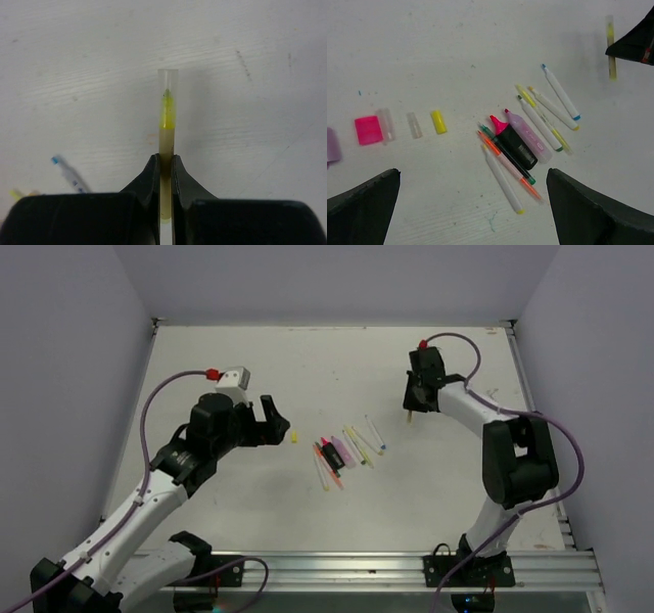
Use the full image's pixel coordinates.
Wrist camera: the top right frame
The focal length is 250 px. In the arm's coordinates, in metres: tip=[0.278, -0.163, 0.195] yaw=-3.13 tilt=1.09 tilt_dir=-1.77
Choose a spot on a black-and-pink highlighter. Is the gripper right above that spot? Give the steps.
Black-and-pink highlighter: at (513, 146)
Where the gripper would land: (426, 176)
Offset right in the picture ≈ 0.118 m
Offset up in the picture ≈ 0.044 m
Picture right, in the arm's axes = (cos(yaw), sin(yaw)) = (cos(-3.13), sin(-3.13)) = (-1.000, -0.012)
Picture up, in the arm's axes = (-sin(yaw), cos(yaw)) = (0.012, -1.000)
Move = offset right × picture right + offset up × picture up = 0.118 × (-1.000, -0.012) + 0.044 × (0.012, -1.000) = (-0.117, -0.045) m
Target = tip + move = (0.278, -0.163) + (-0.117, -0.045) = (0.161, -0.208) m
Length of the move = √((-0.117)² + (-0.045)²) = 0.125 m
Lined up (within 0.02 m)? 0.125 ≥ 0.02, so no
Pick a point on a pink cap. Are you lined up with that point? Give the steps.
Pink cap: at (369, 130)
Where the gripper would land: (426, 176)
Offset right in the picture ≈ -0.072 m
Offset up in the picture ≈ 0.052 m
Picture right, in the arm's axes = (cos(yaw), sin(yaw)) = (cos(-3.13), sin(-3.13)) = (-1.000, -0.012)
Picture up, in the arm's axes = (-sin(yaw), cos(yaw)) = (0.012, -1.000)
Move = offset right × picture right + offset up × picture up = -0.072 × (-1.000, -0.012) + 0.052 × (0.012, -1.000) = (0.073, -0.051) m
Target = tip + move = (0.278, -0.163) + (0.073, -0.051) = (0.351, -0.214) m
Length of the move = √(0.073² + (-0.051)²) = 0.089 m
Lined up (within 0.02 m)? 0.089 ≥ 0.02, so no
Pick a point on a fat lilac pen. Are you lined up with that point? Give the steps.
Fat lilac pen: at (529, 136)
Where the gripper would land: (426, 176)
Offset right in the picture ≈ 0.146 m
Offset up in the picture ≈ 0.059 m
Picture right, in the arm's axes = (cos(yaw), sin(yaw)) = (cos(-3.13), sin(-3.13)) = (-1.000, -0.012)
Picture up, in the arm's axes = (-sin(yaw), cos(yaw)) = (0.012, -1.000)
Move = offset right × picture right + offset up × picture up = 0.146 × (-1.000, -0.012) + 0.059 × (0.012, -1.000) = (-0.145, -0.061) m
Target = tip + move = (0.278, -0.163) + (-0.145, -0.061) = (0.133, -0.224) m
Length of the move = √((-0.145)² + (-0.061)²) = 0.157 m
Lined up (within 0.02 m)? 0.157 ≥ 0.02, so no
